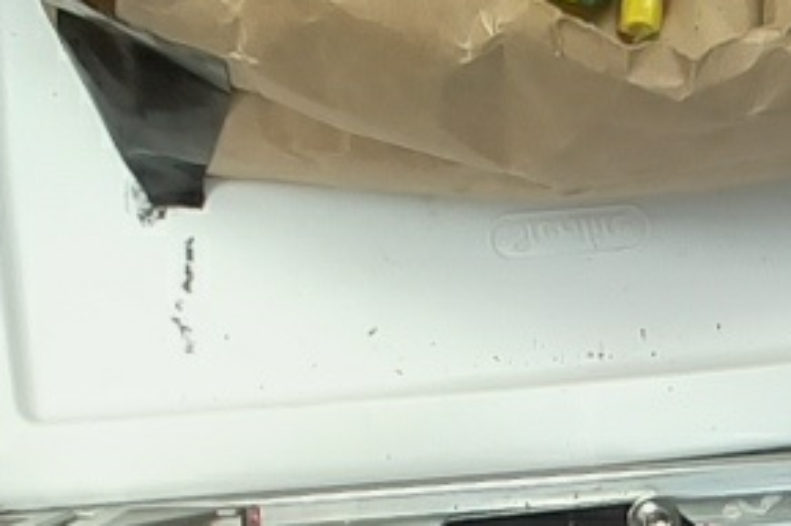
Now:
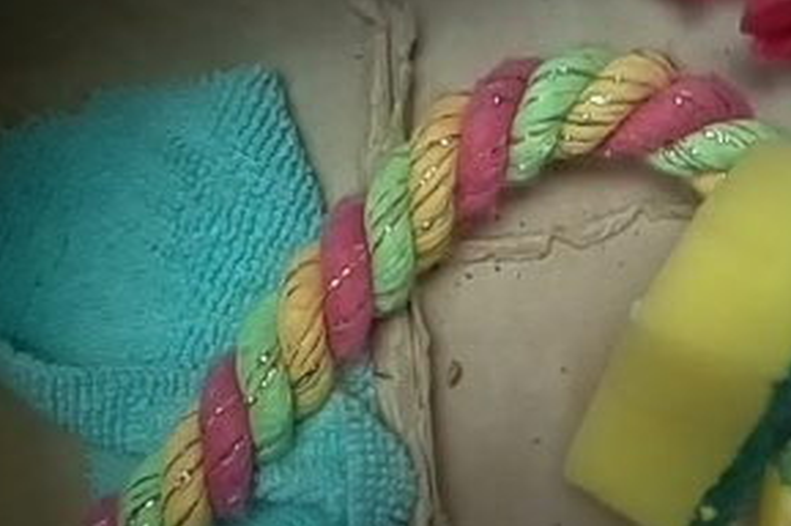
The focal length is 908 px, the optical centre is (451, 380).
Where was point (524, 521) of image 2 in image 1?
hidden
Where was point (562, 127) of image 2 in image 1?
out of view
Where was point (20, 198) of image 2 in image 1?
out of view
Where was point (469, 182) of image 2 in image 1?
out of view
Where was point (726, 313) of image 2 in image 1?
out of view
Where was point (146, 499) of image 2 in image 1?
out of view
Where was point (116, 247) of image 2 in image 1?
out of view
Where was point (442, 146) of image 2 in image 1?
out of view
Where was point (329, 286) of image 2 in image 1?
out of view
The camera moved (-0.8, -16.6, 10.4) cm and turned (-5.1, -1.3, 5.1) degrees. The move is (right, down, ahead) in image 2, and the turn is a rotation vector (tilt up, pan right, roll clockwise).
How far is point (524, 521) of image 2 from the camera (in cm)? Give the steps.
Same point in image 1: hidden, so can't triangulate
Depth by eye ≈ 17.2 cm
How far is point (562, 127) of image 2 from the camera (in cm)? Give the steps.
Same point in image 1: out of view, so can't triangulate
Depth by eye ≈ 14.4 cm
